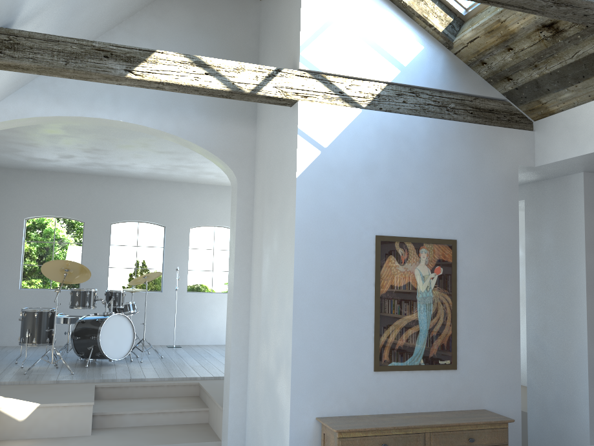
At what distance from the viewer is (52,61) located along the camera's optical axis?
152 inches

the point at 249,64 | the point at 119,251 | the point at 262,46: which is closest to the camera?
the point at 249,64

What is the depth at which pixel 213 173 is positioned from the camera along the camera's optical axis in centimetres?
956

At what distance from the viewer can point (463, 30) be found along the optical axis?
15.6 feet

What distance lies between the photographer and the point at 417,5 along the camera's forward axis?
470cm

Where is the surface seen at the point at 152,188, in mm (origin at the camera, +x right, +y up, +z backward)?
(-2602, 630, -10306)

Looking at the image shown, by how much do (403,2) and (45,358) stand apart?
6.69 metres

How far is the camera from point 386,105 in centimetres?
467

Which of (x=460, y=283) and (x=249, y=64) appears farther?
(x=460, y=283)

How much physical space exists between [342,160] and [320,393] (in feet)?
5.81

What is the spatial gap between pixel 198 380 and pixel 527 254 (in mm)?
4042

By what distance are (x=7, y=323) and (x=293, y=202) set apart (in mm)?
7108

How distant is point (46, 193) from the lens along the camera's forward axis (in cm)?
971

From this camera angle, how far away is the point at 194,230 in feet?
34.7

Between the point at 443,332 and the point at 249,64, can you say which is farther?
the point at 443,332

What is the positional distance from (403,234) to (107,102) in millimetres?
2886

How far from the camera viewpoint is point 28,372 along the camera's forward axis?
691cm

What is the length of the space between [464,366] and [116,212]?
7170mm

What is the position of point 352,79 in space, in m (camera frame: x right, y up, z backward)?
(0.44, 1.14, -4.59)

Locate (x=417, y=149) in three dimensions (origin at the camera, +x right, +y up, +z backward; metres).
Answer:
(0.99, 0.60, -4.71)

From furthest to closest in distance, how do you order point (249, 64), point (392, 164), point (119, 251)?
point (119, 251) → point (392, 164) → point (249, 64)

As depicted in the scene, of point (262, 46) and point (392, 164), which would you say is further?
point (262, 46)

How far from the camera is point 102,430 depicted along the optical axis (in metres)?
5.76
